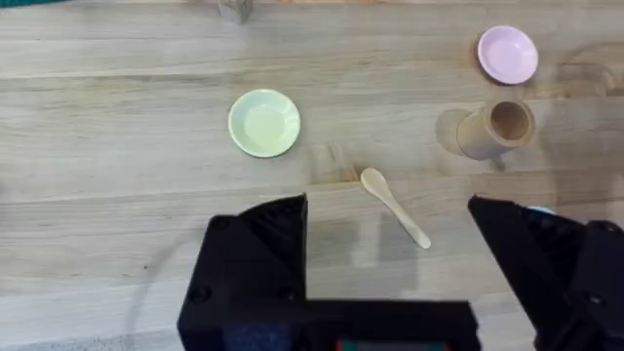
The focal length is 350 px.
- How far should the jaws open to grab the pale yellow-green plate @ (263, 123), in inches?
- I'd say 3.2 inches.
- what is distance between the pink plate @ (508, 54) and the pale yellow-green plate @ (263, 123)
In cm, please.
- 32.5 centimeters
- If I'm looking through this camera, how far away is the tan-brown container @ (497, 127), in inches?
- It's 16.0 inches away.
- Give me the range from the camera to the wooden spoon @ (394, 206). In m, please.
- 0.401 meters or so.
